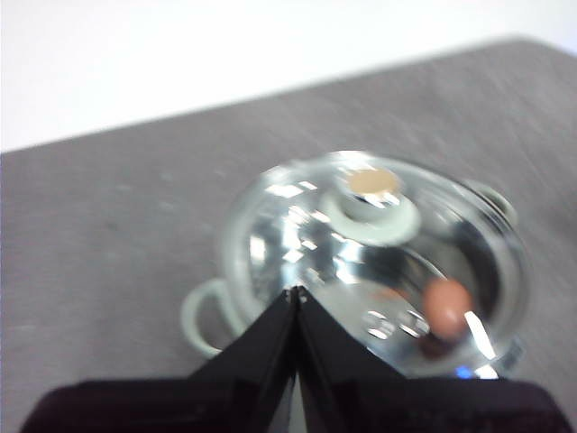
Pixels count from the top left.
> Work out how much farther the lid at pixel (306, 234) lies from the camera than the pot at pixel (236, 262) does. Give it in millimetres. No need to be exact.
Depth difference is 88 millimeters.
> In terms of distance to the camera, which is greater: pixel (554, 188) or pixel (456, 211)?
Pixel (554, 188) is further.
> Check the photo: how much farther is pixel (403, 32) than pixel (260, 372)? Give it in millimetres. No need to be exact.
By about 836 millimeters.
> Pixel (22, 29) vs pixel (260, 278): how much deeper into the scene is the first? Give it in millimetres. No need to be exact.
Pixel (22, 29) sits 282 millimeters further back.
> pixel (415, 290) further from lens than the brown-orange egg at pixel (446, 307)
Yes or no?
yes
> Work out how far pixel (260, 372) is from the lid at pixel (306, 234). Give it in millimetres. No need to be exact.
About 337 millimeters, straight-line.
